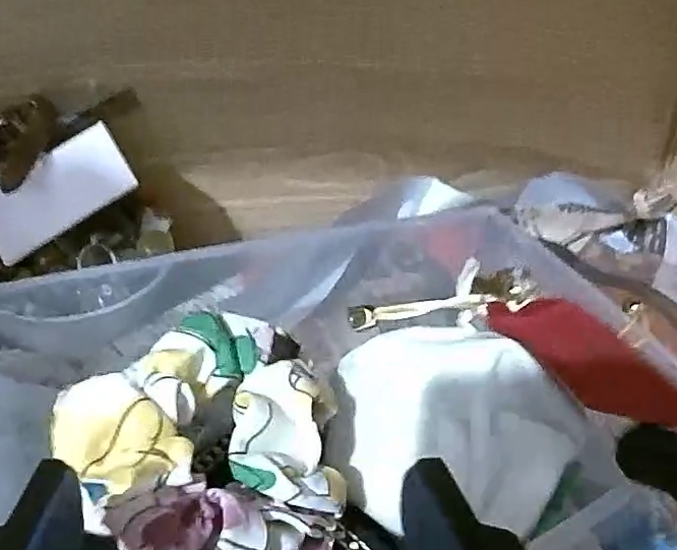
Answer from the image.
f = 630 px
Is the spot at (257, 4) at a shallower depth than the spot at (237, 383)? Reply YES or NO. NO
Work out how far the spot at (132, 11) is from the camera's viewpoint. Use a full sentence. From the viewpoint of this photo, the spot at (132, 11) is 28.9 centimeters away.
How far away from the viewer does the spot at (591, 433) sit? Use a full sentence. Measured from the camera, the spot at (591, 433) is 18.1 centimeters away.
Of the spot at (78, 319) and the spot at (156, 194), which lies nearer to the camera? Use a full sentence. Of the spot at (78, 319) and the spot at (156, 194), the lower depth value goes to the spot at (78, 319).
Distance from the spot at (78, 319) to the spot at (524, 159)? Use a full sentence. The spot at (524, 159) and the spot at (78, 319) sit about 33.0 centimeters from each other.
